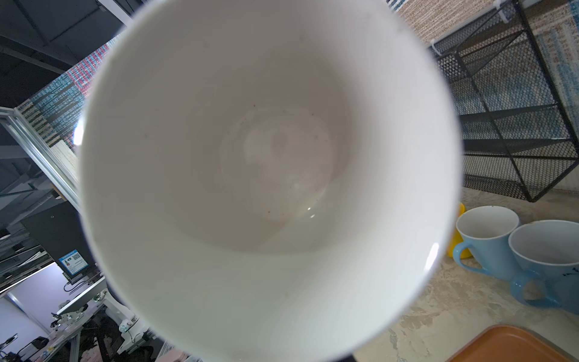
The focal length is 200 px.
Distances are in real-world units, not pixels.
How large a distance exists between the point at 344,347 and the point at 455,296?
0.487 metres

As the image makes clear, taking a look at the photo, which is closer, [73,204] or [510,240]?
[510,240]

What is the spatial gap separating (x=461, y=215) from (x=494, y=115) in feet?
0.882

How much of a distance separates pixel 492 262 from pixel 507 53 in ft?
1.239

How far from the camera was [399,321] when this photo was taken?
1.361 ft

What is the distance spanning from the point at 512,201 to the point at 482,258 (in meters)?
0.235

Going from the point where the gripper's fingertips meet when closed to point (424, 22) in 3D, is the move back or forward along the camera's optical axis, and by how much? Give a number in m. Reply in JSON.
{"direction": "forward", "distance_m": 0.400}

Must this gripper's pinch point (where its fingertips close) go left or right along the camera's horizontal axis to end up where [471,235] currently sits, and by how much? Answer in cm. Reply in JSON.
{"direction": "right", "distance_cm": 36.2}

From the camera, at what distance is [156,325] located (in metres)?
0.064

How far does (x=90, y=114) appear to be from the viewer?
0.063 meters

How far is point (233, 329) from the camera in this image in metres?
0.070

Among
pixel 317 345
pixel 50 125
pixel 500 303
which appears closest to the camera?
pixel 317 345

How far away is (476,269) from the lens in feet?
1.245

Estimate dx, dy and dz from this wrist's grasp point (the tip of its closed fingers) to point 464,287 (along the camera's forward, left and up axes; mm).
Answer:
(299, -347, -148)

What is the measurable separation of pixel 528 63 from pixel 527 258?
0.345 m

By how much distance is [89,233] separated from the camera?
6.7 cm

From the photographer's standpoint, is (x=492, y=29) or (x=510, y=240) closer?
(x=510, y=240)

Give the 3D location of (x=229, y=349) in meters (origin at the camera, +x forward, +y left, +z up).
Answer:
(0.063, 0.017, -0.049)

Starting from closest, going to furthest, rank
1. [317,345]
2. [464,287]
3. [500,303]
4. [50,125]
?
[317,345]
[500,303]
[464,287]
[50,125]

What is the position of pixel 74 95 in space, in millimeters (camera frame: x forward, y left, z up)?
(612, 638, 234)

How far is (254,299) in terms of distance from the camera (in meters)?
0.081

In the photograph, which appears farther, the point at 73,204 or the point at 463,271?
the point at 73,204

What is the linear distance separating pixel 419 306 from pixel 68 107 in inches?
41.45

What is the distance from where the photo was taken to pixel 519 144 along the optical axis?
1.444 feet

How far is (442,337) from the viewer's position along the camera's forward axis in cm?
35.4

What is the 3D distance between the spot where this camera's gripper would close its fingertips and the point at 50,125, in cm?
90.8

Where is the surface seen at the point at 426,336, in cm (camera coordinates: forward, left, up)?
(36.8, -25.5, -26.8)
